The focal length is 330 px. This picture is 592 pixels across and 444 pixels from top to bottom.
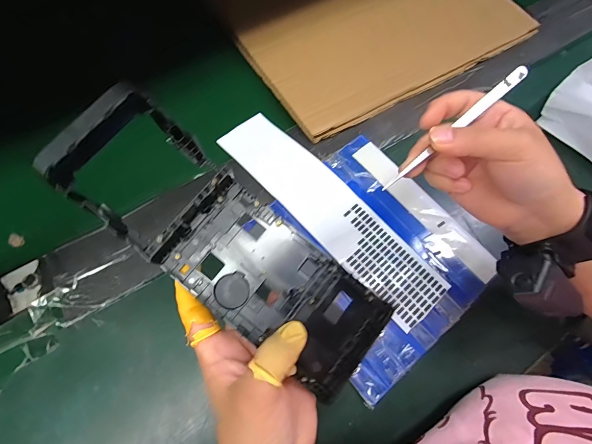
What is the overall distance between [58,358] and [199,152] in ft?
0.76

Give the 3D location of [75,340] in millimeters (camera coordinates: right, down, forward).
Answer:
(-200, 108, 305)

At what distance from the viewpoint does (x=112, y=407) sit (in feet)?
0.93

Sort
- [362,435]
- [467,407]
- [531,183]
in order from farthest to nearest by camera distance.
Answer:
1. [362,435]
2. [467,407]
3. [531,183]

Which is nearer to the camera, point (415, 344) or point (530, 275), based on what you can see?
point (530, 275)

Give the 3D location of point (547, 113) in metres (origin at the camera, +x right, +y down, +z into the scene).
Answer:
(0.301, -0.130, 0.400)

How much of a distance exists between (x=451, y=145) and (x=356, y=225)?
14.2cm

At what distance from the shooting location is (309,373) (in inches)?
8.27

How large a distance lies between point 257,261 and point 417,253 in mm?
189

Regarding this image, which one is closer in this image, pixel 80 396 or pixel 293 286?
pixel 293 286

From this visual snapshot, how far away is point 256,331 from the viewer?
0.21 m

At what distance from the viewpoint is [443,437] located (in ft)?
0.79

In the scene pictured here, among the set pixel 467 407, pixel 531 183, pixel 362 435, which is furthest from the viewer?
pixel 362 435

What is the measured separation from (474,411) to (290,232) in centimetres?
19.1

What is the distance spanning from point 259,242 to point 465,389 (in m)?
0.24

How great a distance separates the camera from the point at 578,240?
0.23 metres

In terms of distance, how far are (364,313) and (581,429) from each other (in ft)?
0.48

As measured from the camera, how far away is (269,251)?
0.733ft

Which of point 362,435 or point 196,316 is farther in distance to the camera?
point 362,435

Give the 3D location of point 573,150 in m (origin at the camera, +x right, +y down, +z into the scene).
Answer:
(0.334, -0.086, 0.402)

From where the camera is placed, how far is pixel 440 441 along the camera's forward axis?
0.783 ft

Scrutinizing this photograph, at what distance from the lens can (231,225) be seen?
22.5 centimetres

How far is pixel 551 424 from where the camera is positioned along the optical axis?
0.21 metres
